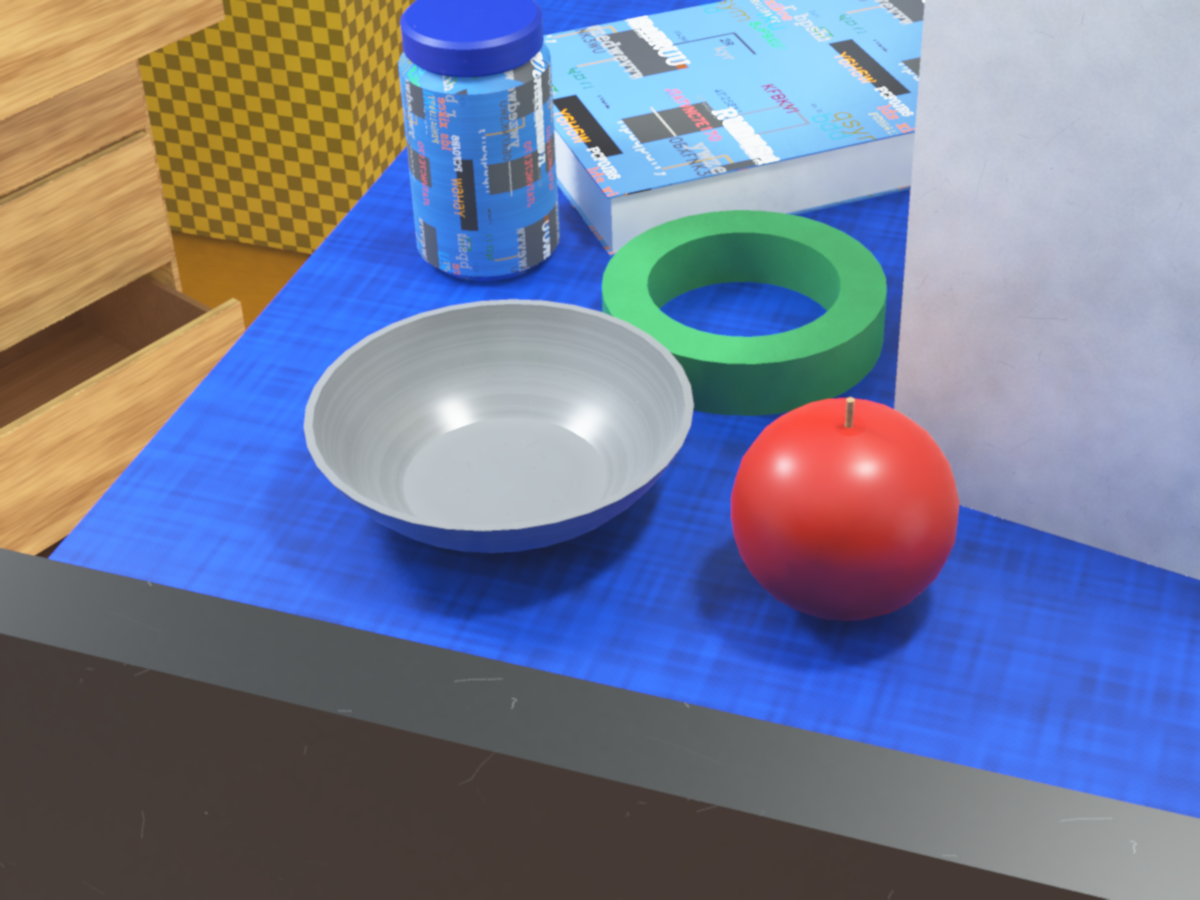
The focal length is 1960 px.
### distance camera the spot at pixel [77, 268]
208.4 centimeters

### Quick one: depth of the book seen at [735, 110]?
87.4 centimeters

### How far back from the lens is the bowl seen at [499, 423]?
73.5 centimeters

### Work out whether the jar seen at [480, 135] or the spot at pixel [807, 497] is the more distant one.
The jar seen at [480, 135]

### Distance of the spot at pixel [757, 700] from the lens?
62.1 centimeters

